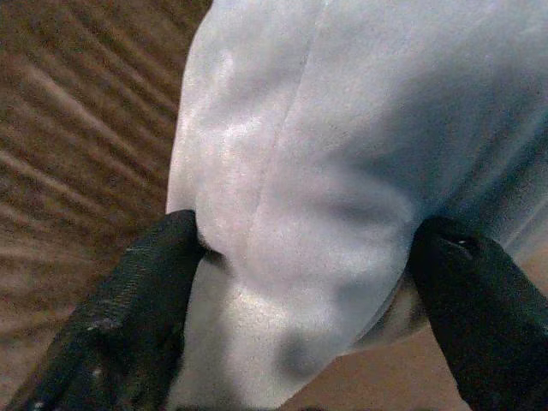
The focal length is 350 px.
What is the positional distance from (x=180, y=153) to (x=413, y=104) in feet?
0.225

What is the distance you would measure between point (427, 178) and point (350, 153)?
0.021 meters

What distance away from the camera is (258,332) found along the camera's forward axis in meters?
0.081

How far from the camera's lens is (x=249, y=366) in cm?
8.0

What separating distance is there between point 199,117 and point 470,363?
86 millimetres

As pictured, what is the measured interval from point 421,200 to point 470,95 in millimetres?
25

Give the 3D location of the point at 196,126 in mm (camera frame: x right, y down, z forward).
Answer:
(-22, -22, 97)

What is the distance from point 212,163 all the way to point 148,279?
3.3 centimetres

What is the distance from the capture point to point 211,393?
0.256 ft

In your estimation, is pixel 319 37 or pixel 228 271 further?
pixel 228 271

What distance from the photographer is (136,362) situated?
0.206 feet

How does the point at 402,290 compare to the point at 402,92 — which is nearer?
the point at 402,92

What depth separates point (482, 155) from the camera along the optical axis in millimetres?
79

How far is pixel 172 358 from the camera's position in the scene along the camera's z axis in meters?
0.077

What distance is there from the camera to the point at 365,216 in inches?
2.96

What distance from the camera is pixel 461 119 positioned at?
71 millimetres

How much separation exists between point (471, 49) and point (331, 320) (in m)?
0.061

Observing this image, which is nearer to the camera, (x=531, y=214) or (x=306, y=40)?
(x=306, y=40)

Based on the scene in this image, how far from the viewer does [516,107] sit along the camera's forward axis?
2.82 inches

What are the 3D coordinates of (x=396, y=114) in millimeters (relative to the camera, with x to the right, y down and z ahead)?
(23, -18, 67)

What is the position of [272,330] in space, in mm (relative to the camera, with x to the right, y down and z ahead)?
(-1, 29, 80)
